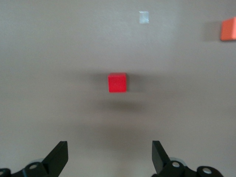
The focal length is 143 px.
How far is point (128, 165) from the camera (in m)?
0.524
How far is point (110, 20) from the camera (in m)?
0.396
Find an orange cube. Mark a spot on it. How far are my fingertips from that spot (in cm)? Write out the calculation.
Where the fingertips would meet: at (110, 144), depth ≈ 16.4 cm
Orange cube: at (229, 28), depth ≈ 35.8 cm
Forward = object depth - fingertip depth = 35.8 - 16.4 = 19.4 cm
Right of the fingertips ≈ 28.8 cm
Down from the fingertips ≈ -21.6 cm
Straight-line distance = sqrt(forward^2 + right^2 + down^2) = sqrt(19.4^2 + 28.8^2 + (-21.6)^2) = 40.9 cm
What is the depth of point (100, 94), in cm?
45.8
